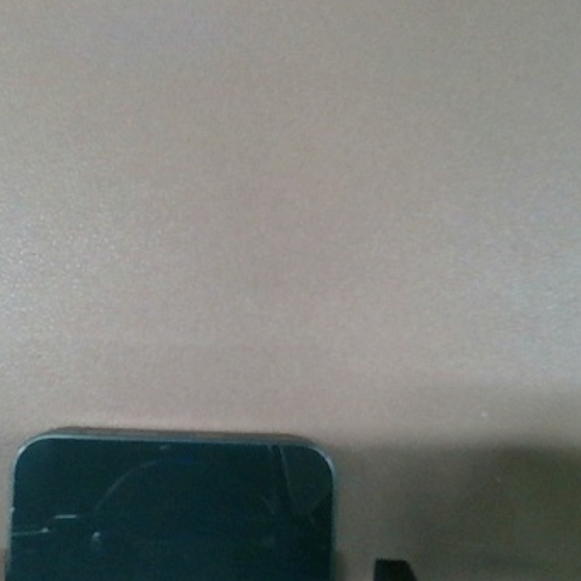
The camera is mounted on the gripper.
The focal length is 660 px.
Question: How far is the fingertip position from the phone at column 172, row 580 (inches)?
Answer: 0.7 in

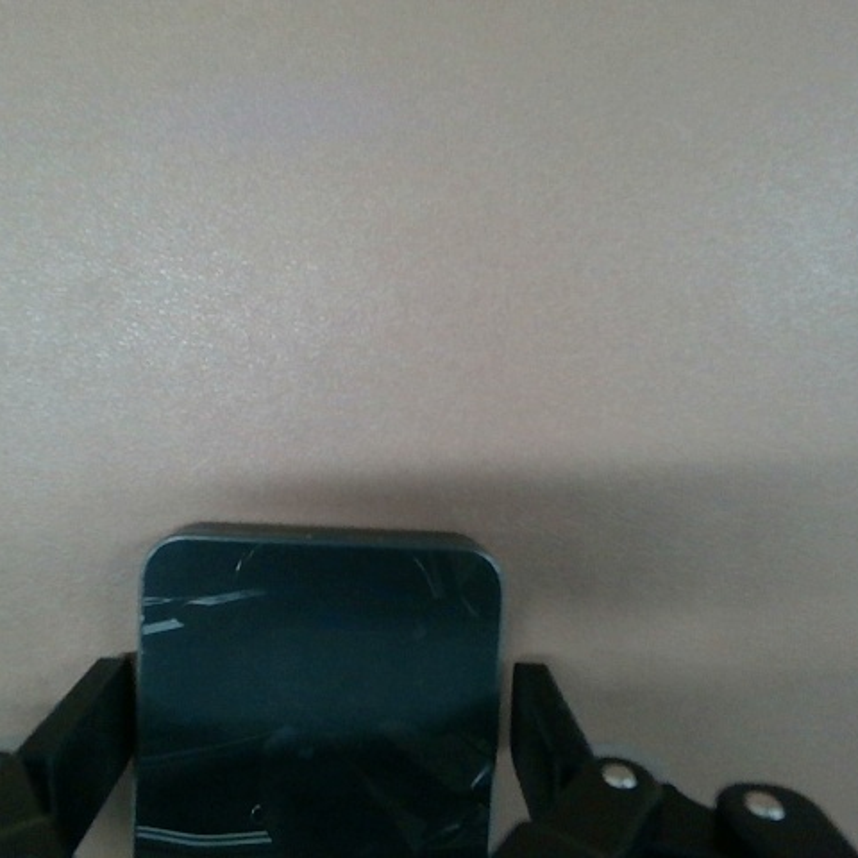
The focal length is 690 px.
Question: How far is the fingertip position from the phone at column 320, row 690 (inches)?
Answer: 1.0 in

